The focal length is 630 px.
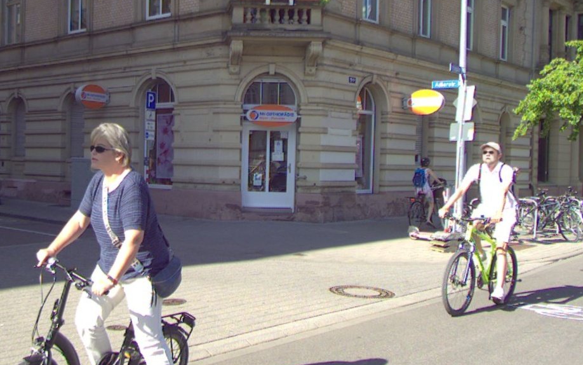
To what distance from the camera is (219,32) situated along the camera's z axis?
634 inches

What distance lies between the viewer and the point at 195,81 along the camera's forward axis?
16479mm

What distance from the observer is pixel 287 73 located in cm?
1659

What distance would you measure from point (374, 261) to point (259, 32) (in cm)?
675

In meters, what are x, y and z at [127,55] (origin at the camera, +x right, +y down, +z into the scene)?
(-4.70, -3.56, 17.72)

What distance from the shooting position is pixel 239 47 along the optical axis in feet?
50.4

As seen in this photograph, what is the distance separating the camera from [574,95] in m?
21.2

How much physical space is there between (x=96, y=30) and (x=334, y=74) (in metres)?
7.32

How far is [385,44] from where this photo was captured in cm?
1859

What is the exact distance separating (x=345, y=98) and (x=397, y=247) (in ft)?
18.7

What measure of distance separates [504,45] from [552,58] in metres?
3.40

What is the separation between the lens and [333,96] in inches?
662

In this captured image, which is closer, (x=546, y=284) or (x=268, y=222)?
(x=546, y=284)

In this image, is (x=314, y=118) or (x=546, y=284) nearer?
(x=546, y=284)

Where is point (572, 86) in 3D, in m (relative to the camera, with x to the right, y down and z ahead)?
(8.60, -2.93, 21.85)

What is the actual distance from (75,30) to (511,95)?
52.4 ft

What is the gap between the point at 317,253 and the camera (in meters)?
11.4

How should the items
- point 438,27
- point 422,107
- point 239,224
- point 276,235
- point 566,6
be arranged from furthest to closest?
point 566,6 > point 438,27 > point 422,107 > point 239,224 > point 276,235

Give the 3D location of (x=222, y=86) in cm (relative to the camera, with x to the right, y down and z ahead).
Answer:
(-178, -236, 1611)

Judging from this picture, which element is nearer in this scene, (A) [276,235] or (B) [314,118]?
(A) [276,235]

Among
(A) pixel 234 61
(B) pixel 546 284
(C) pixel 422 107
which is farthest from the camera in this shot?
(C) pixel 422 107

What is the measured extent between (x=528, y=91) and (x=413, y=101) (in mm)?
8961

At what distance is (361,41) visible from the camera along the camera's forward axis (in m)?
17.8
